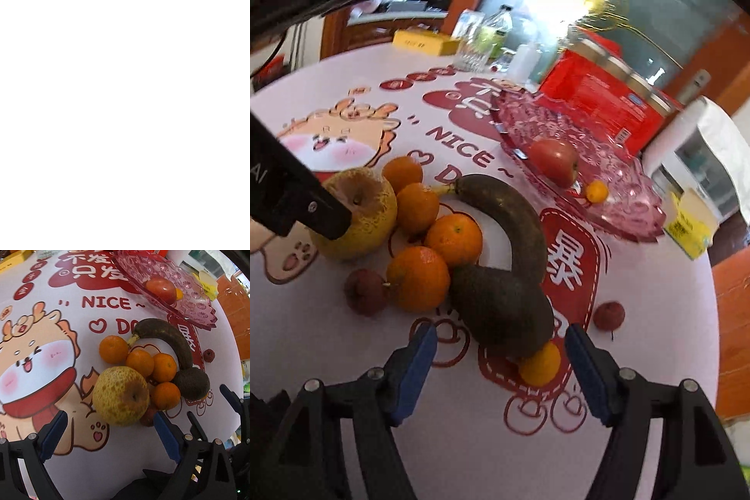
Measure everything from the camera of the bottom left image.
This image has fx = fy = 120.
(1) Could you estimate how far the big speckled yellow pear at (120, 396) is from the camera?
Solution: Around 113mm
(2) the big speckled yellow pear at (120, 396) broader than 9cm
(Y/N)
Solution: N
